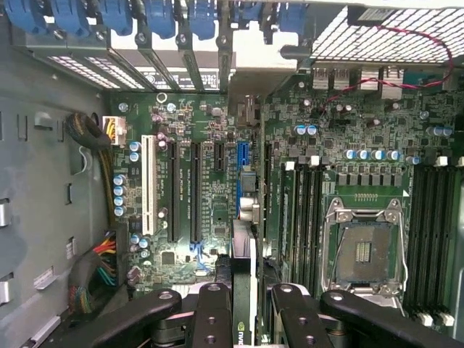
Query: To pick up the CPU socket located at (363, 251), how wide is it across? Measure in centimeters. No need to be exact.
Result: 8 centimeters
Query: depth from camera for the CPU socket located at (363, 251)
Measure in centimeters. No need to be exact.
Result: 27 centimeters
